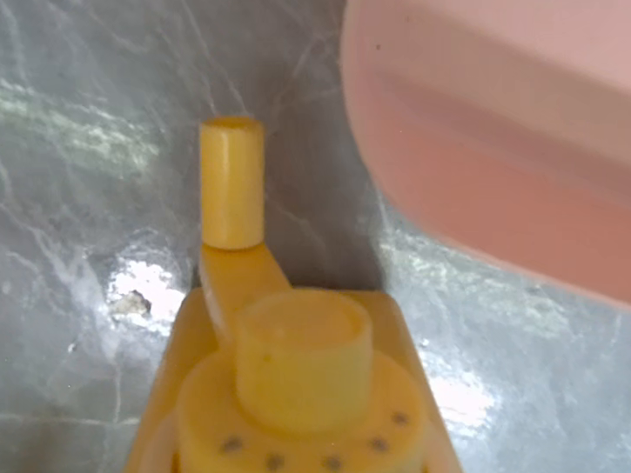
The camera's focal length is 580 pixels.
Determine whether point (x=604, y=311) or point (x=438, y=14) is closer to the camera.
Point (x=438, y=14)
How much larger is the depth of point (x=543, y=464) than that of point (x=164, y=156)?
3.5 centimeters
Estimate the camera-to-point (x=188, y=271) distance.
12.6 centimeters
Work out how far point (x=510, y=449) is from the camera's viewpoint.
15.0 centimeters
